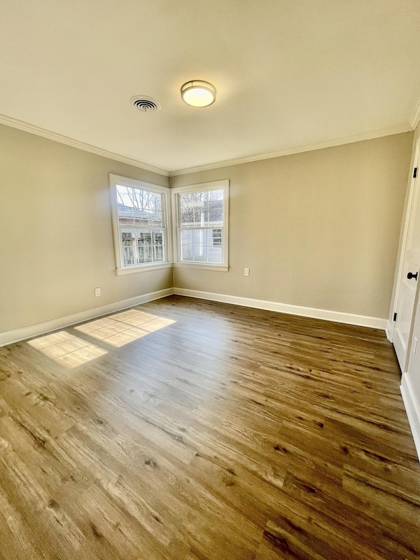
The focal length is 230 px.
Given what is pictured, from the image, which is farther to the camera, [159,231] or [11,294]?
[159,231]

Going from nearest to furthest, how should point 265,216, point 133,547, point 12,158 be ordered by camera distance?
point 133,547 → point 12,158 → point 265,216

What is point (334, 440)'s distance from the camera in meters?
1.41

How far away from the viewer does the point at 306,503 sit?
107 cm

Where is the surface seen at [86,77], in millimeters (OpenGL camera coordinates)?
(-984, 1612, -1796)

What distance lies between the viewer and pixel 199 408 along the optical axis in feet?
5.47

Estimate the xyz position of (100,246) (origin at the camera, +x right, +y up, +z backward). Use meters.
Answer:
(-1.70, 0.51, -3.51)

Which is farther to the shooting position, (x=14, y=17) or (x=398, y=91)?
(x=398, y=91)

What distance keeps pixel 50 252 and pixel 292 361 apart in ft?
10.5

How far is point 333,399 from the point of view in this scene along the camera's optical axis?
176 centimetres

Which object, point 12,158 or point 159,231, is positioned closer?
point 12,158

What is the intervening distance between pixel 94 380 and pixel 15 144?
2723 millimetres

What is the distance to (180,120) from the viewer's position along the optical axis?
247 centimetres

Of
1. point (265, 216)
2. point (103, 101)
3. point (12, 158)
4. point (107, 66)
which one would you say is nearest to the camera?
point (107, 66)

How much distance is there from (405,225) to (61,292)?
14.2ft

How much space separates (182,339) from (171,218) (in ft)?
9.40

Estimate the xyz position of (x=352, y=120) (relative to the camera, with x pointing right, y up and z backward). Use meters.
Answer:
(1.55, 1.74, -2.48)

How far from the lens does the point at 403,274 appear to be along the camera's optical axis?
249cm

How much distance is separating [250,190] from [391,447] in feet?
11.3

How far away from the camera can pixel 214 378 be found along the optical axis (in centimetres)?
202

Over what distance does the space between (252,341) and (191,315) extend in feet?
3.94

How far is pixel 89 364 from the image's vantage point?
2.23 m

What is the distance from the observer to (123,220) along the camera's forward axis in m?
3.84
